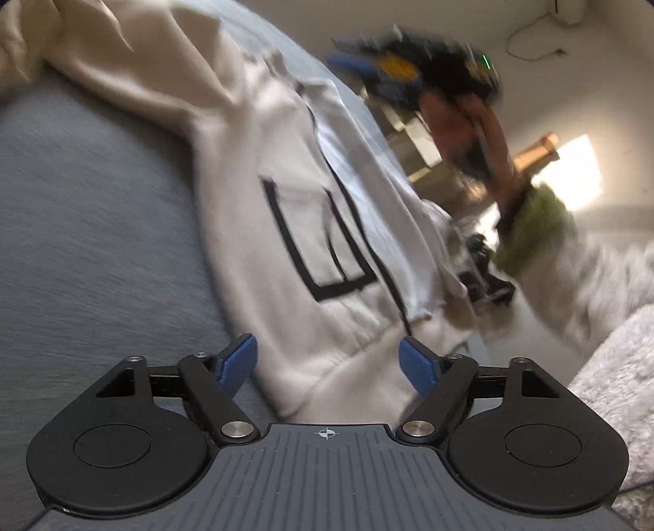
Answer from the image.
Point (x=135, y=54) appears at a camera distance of 6.4 inches.
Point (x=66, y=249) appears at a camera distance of 4.0 inches.
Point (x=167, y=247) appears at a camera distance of 6.0 inches.
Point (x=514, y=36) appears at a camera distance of 57.3 inches.
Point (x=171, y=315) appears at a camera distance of 5.4 inches.
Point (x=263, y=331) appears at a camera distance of 7.2 inches.
